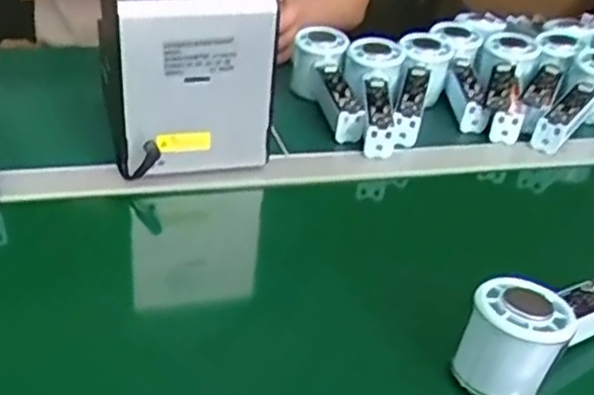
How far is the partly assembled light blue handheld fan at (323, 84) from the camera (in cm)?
69.9
